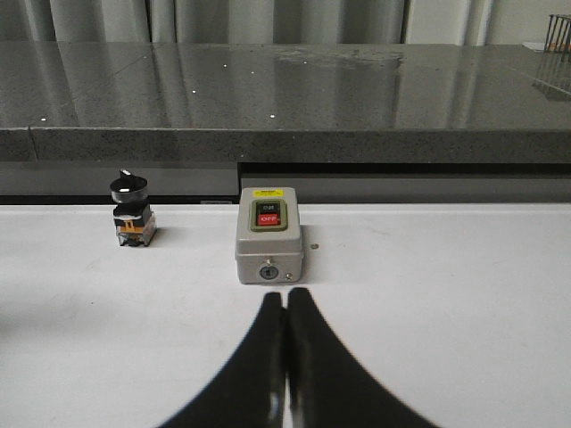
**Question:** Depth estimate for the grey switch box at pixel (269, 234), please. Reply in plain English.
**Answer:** From where the picture was taken, the grey switch box at pixel (269, 234) is about 382 mm away.

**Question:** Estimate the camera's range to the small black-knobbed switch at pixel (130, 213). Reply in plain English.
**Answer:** From the viewpoint of this photo, the small black-knobbed switch at pixel (130, 213) is 427 mm away.

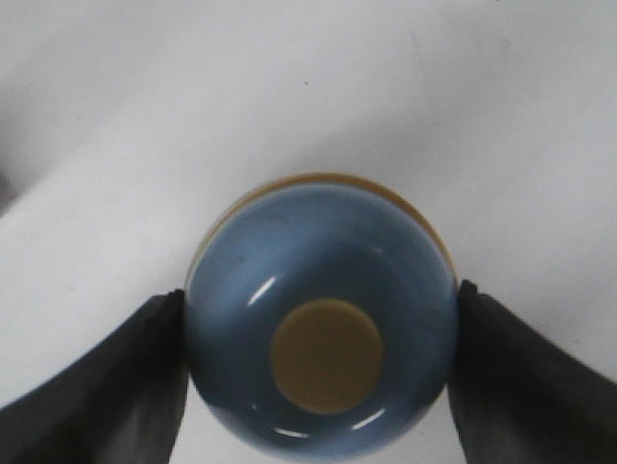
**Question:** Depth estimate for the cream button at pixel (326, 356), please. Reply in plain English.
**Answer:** From where the picture was taken, the cream button at pixel (326, 356) is about 94 mm away.

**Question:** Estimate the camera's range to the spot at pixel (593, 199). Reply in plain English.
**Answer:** From the viewpoint of this photo, the spot at pixel (593, 199) is 206 mm away.

